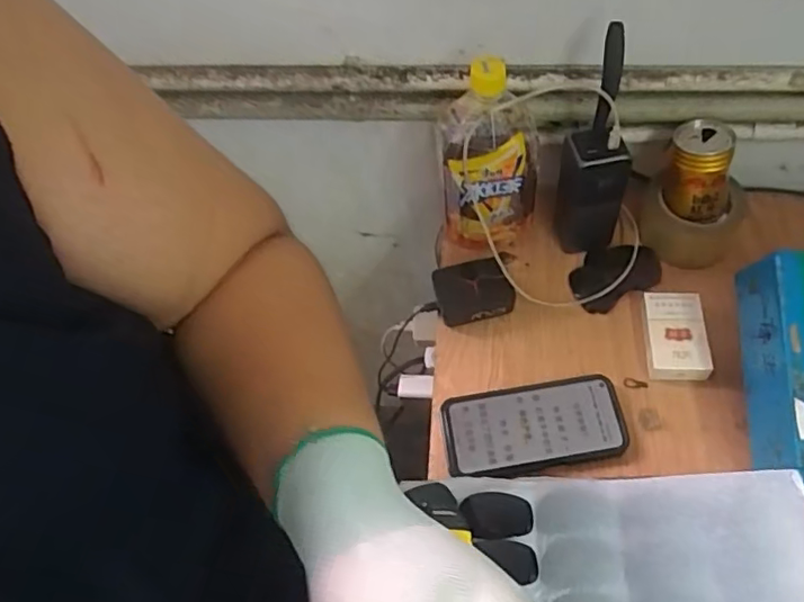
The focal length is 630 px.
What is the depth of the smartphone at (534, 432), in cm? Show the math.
Opposite edges: (445, 445), (623, 415)
Physical size across the line of sight ≈ 16.6 cm
Apparent size = √((623 - 445)² + (445 - 415)²) = 181 px
Depth = focal length · physical size / apparent size = 630 · 16.6 / 181 = 57.8 cm
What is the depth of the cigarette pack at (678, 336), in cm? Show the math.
Opposite edges: (678, 292), (678, 381)
Physical size across the line of sight ≈ 8.7 cm
Apparent size = 381 - 292 = 89 px
Depth = focal length · physical size / apparent size = 630 · 8.7 / 89 = 61.6 cm
